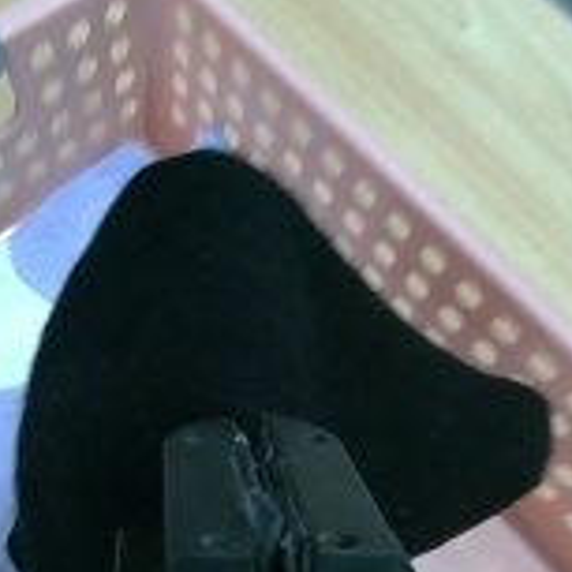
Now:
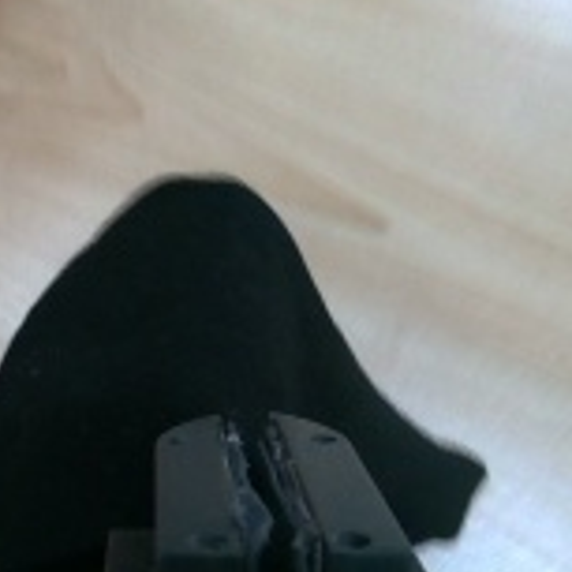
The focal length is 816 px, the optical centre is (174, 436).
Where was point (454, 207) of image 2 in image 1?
out of view
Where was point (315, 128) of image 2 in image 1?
out of view
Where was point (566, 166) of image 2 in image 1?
out of view
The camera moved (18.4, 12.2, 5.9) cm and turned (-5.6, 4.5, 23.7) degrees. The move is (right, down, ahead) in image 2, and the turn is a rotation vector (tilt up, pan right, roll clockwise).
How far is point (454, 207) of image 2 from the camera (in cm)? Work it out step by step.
In image 1: out of view, so can't triangulate
Estimated depth ≈ 20.9 cm
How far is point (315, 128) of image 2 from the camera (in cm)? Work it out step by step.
In image 1: out of view, so can't triangulate
Estimated depth ≈ 21.5 cm
